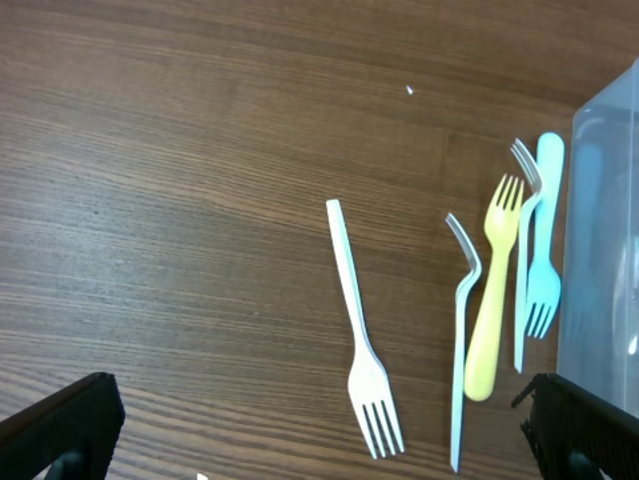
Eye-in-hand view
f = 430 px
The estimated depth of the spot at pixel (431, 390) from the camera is 28.6 cm.
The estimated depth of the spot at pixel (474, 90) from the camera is 34.2 cm.
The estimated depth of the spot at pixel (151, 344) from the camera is 27.2 cm.
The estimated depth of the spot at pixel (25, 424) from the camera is 7.0 cm.
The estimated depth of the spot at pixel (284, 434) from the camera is 26.9 cm.
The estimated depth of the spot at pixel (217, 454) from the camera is 26.2 cm.
